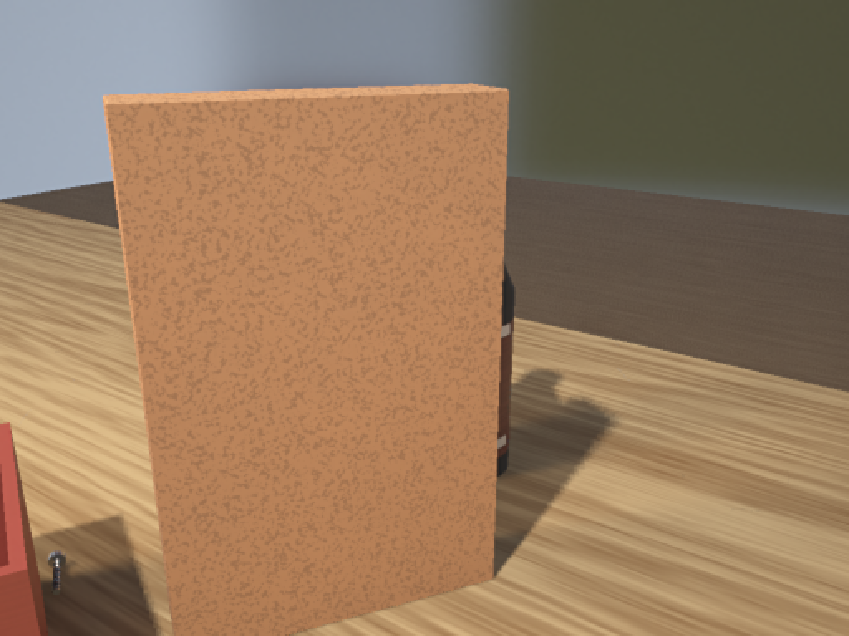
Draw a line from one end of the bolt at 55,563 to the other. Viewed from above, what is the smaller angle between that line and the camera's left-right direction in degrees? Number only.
68
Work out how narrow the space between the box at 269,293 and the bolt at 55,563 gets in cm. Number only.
6
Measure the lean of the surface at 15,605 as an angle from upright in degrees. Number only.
0
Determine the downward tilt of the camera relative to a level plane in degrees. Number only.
20
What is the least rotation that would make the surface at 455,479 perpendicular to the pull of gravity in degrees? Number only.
90
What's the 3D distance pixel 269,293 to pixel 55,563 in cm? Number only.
22
